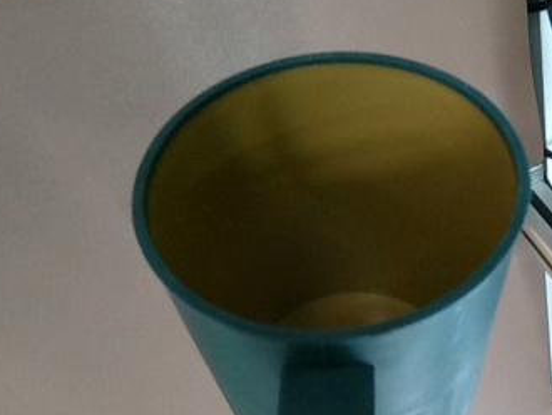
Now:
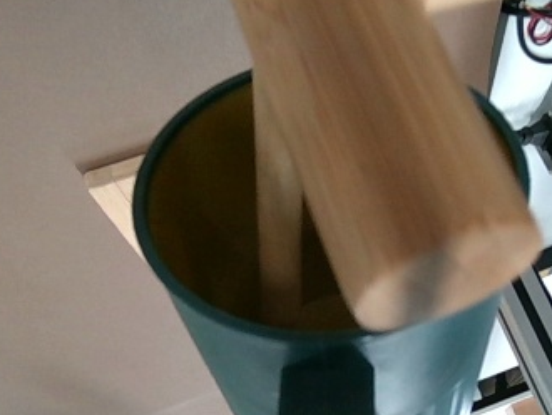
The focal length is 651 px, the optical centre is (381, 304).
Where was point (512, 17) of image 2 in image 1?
[543, 14]
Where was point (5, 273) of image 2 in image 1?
[84, 358]
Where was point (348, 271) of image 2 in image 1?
moved
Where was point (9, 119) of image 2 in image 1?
[63, 170]
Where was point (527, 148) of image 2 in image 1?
out of view
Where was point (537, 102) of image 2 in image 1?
out of view
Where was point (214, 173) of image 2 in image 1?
moved
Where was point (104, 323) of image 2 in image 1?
out of view
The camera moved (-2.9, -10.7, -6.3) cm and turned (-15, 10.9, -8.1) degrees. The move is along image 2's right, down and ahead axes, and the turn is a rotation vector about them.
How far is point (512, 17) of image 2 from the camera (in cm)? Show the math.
Same point in image 1: (543, 14)
Lens distortion: small
Corrected for the turn = (543, 14) rotated by (15, -10.9, 8.1) degrees = (488, -184)
Disparity in y = -184 - 17 = -201 px
Pixels from centre = -184 - 304 = -488 px
Depth = (focal length * move down - pixels from centre * move ahead) / disparity = (651 * (-10.7) - (-488) * (-6.3)) / (-201) = (-6965.7 - 3074.4) / (-201) = -10040.1 / (-201) = 50.0 cm
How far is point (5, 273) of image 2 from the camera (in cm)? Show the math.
Same point in image 1: (84, 358)
Lens distortion: small
Corrected for the turn = (84, 358) rotated by (15, -10.9, 8.1) degrees = (-84, 124)
Disparity in y = 124 - 273 = -149 px
Pixels from centre = 124 - 304 = -180 px
Depth = (focal length * move down - pixels from centre * move ahead) / disparity = (651 * (-10.7) - (-180) * (-6.3)) / (-149) = (-6965.7 - 1134) / (-149) = -8099.7 / (-149) = 54.4 cm
